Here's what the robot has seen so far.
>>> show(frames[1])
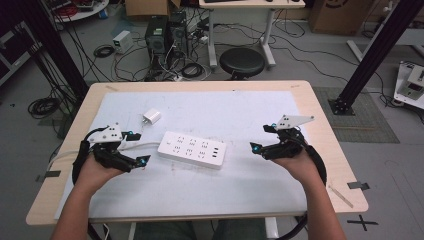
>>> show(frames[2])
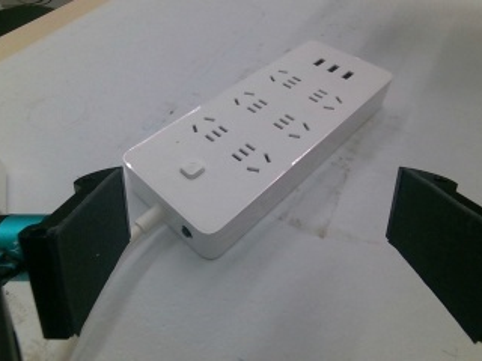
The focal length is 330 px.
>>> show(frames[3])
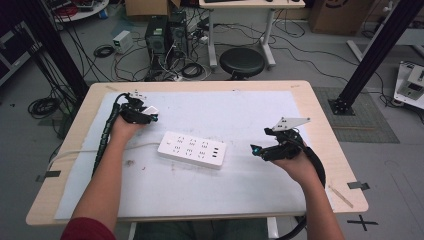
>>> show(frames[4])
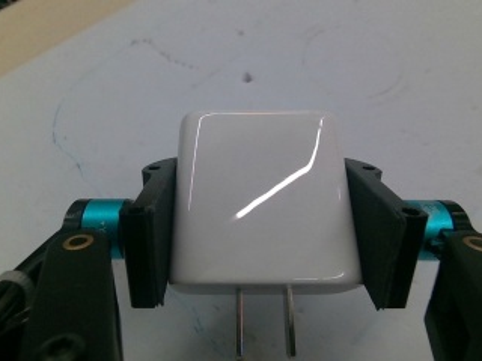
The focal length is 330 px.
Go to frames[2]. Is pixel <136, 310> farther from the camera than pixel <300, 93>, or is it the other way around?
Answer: Pixel <300, 93>.
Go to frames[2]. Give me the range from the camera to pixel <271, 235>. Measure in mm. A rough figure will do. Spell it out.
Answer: Two hundred eight millimetres.
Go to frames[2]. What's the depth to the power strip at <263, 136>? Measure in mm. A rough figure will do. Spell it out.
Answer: Two hundred twenty-three millimetres.
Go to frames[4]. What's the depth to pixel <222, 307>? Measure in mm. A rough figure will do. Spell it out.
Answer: One hundred eighteen millimetres.
